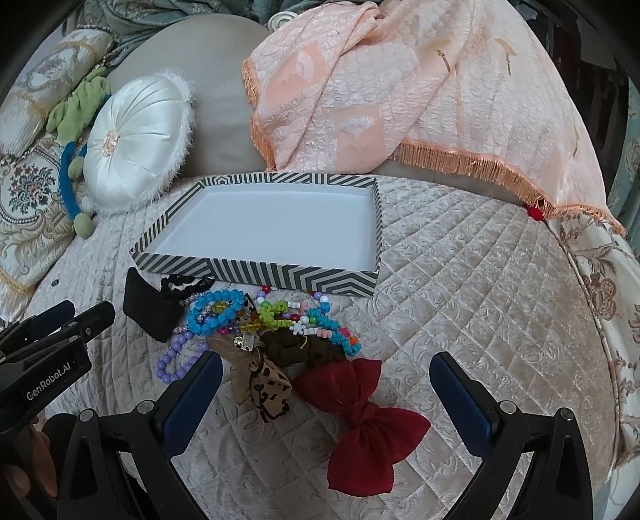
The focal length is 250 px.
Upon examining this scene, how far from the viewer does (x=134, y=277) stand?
22.9cm

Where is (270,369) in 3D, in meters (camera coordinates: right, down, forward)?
(-0.032, 0.052, 0.143)

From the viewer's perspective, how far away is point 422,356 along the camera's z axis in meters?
0.209

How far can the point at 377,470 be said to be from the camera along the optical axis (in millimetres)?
121

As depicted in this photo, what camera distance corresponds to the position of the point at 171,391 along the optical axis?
70 mm

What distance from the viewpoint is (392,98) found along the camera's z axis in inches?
13.46

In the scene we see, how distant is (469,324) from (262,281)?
22.7cm

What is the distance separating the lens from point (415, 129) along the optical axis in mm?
370

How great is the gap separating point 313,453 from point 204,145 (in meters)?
0.662

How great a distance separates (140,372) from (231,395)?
0.111 m

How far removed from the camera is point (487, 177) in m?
0.383

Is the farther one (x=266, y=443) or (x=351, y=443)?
(x=266, y=443)

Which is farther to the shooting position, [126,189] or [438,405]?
[126,189]

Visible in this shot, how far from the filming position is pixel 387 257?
0.986 feet

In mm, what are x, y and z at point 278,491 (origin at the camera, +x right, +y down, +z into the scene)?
(-32, 153, 132)

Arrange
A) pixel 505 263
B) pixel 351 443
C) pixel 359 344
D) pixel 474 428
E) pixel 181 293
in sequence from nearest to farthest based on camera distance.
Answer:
1. pixel 474 428
2. pixel 351 443
3. pixel 359 344
4. pixel 181 293
5. pixel 505 263

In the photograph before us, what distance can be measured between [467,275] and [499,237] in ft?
0.455

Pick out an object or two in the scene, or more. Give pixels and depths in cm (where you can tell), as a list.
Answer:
- blue bead bracelet (216, 312)
- red bow (360, 420): 14.8 cm
- striped black-and-white tray (256, 275): 25.0 cm
- leopard-print bow (268, 384): 14.1 cm
- purple bead string (172, 358)
- black pouch (146, 306): 21.4 cm
